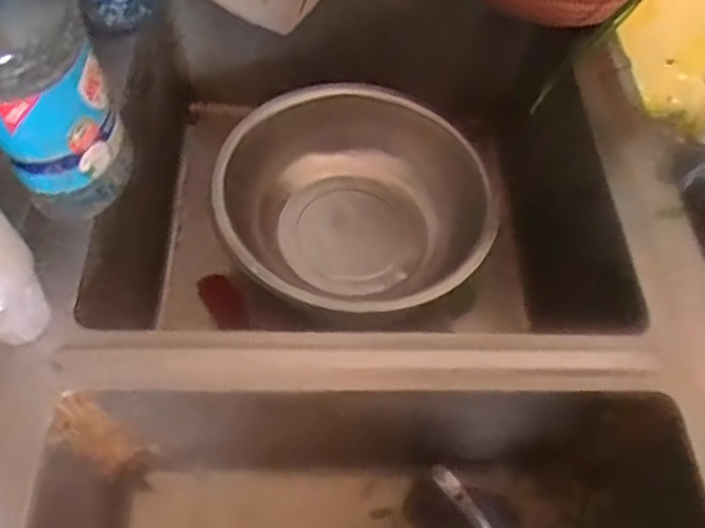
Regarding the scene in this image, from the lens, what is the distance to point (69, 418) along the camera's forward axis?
1.682ft

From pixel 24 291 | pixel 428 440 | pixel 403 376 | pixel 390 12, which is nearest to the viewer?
pixel 24 291

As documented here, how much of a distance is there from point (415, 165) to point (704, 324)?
39.4 cm

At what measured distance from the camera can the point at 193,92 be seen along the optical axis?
0.939m

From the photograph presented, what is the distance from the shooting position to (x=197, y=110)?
94.3 cm

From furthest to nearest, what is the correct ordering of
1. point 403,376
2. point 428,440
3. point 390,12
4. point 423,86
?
point 423,86 → point 390,12 → point 428,440 → point 403,376

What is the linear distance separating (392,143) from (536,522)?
48.7 cm

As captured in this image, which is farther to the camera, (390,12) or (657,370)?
(390,12)

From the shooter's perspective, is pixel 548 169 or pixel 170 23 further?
pixel 170 23

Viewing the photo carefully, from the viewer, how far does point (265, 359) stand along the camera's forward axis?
1.644ft

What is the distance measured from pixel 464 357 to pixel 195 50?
596 millimetres

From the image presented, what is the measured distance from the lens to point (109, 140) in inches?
20.85

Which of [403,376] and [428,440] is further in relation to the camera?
[428,440]

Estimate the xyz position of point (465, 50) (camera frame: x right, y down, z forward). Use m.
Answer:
(0.148, -0.278, 0.812)

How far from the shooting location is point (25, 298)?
0.458 metres

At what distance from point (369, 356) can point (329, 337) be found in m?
0.036

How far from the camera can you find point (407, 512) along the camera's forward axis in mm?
668

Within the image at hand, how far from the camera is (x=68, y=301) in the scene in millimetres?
526

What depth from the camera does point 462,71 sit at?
0.845 m

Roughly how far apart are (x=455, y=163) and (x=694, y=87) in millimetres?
590

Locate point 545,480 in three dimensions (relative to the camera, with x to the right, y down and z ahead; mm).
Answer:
(212, 238, 686)

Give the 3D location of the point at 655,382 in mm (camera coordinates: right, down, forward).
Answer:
(256, 100, 525)

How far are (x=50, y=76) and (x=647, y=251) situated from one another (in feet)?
1.730
